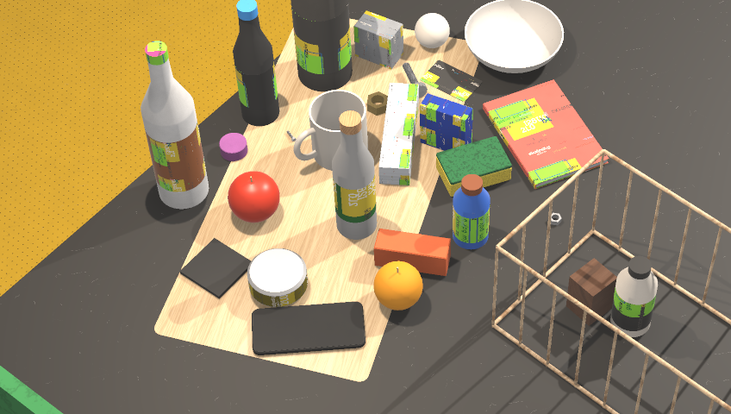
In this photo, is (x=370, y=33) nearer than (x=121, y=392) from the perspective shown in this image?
No

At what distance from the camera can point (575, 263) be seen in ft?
7.233

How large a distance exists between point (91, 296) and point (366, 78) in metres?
0.578

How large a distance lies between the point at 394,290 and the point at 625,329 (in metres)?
0.324

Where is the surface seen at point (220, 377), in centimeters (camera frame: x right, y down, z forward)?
(-20.0, 23.5, 210.3)

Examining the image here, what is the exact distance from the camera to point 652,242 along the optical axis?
7.037ft

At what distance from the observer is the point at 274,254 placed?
2.190 m

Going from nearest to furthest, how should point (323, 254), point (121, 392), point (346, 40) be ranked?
point (121, 392)
point (323, 254)
point (346, 40)

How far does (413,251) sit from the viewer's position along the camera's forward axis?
7.132 feet

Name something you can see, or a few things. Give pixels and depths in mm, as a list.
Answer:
- bolt (414, 79): 2418 mm
- cylinder (233, 147): 2341 mm

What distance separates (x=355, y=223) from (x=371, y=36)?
36.3cm

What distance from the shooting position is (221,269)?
221.1 centimetres

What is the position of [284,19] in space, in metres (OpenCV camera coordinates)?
(-0.187, -0.436, 3.547)

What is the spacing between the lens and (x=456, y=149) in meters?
2.303

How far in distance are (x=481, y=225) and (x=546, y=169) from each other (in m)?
0.178

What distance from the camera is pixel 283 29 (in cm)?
352.5

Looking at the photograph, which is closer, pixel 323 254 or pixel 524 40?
pixel 323 254

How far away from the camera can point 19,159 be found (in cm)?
330.1
